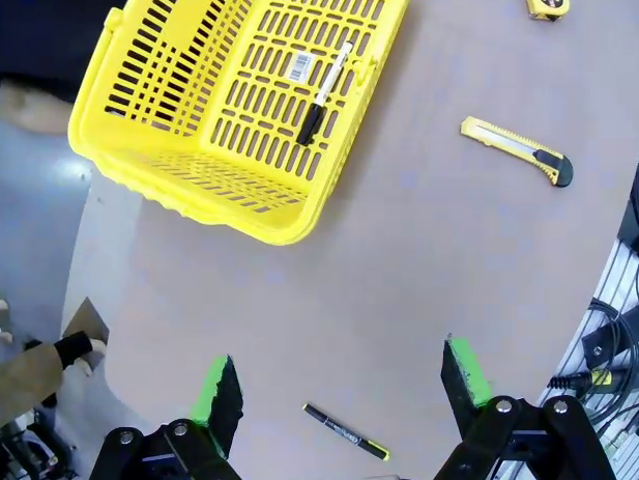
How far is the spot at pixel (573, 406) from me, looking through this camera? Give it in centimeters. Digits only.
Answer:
8.4
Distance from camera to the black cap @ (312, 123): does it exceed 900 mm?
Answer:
No
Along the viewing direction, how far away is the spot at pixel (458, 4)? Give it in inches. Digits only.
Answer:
14.9
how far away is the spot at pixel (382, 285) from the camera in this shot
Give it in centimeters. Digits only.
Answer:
42.4
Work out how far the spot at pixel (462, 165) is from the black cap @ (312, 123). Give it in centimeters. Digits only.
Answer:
17.7
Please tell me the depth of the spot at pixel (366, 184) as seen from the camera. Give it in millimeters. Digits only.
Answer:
421
